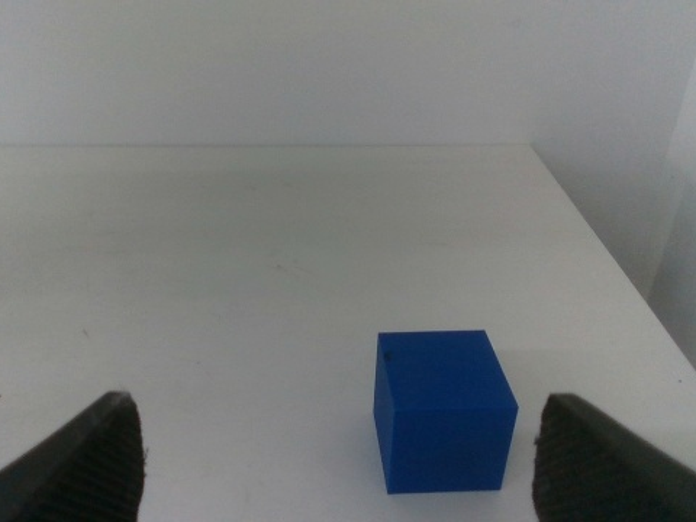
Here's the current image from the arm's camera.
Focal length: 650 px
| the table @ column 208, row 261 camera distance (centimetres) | 44.7 |
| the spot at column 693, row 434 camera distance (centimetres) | 32.1 |
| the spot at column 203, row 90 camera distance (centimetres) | 60.4 |
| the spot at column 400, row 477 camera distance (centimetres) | 27.9 |
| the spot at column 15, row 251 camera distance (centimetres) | 45.0 |
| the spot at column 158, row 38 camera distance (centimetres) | 57.8 |
